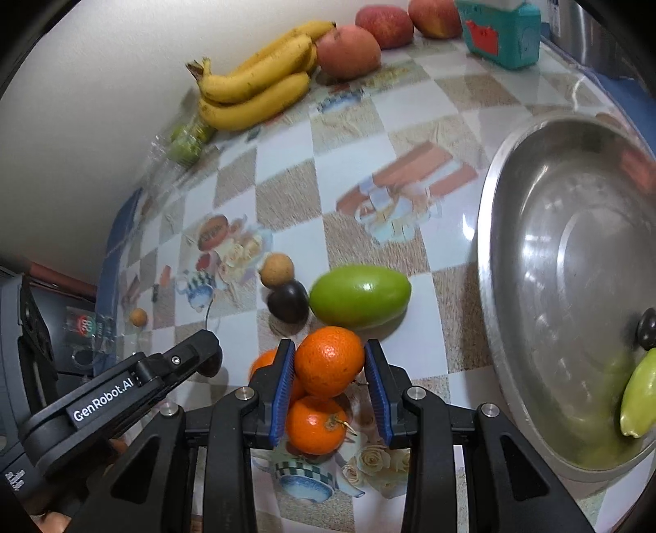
| the point at x=388, y=291 range from camera | 12.7 centimetres. |
| camera range to the orange at pixel x=329, y=367 | 10.6 centimetres. |
